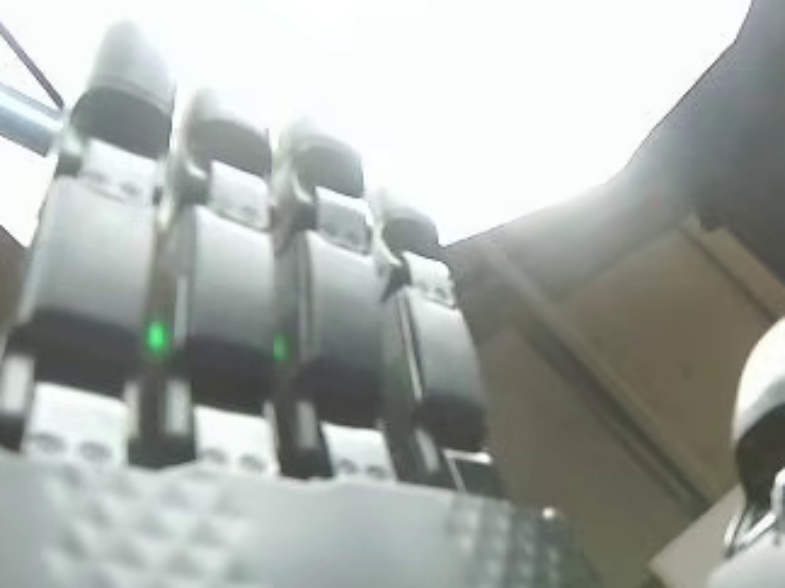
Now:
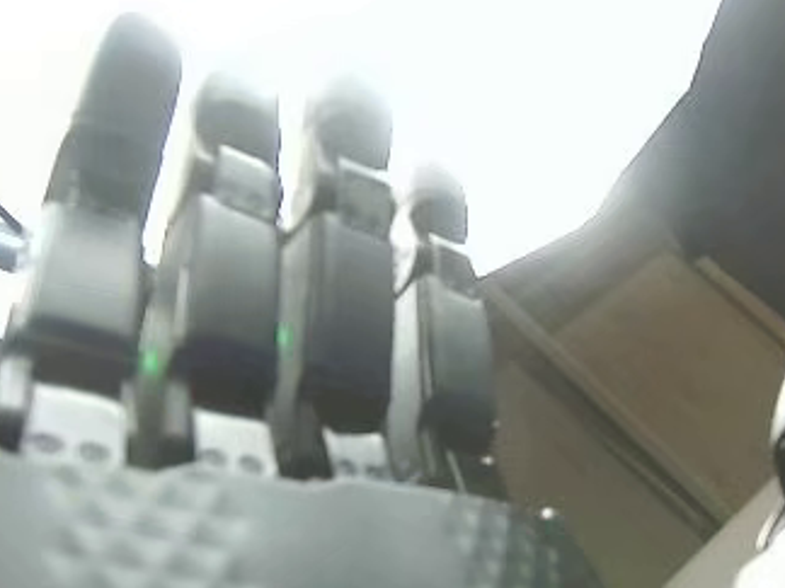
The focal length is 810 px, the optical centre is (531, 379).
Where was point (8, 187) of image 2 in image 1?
[53, 71]
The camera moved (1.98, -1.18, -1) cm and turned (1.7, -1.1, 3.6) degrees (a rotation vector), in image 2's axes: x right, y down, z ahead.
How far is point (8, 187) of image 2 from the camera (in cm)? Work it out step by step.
Match in image 1: (53, 71)
Lens distortion: too large to triangulate
Depth ≈ 21.1 cm
